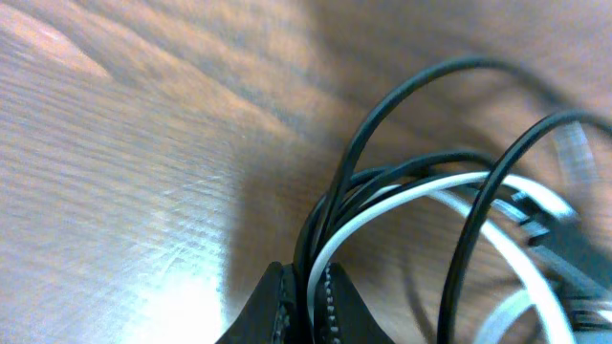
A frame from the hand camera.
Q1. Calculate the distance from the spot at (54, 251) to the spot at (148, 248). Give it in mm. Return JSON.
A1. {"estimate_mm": 35}

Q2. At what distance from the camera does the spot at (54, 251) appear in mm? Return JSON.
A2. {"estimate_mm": 114}

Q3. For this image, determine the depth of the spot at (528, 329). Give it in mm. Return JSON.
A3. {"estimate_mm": 118}

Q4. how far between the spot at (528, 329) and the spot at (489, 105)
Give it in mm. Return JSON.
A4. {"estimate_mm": 88}

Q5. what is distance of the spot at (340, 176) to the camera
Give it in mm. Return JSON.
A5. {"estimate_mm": 115}

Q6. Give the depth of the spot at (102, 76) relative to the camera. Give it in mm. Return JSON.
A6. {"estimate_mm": 118}

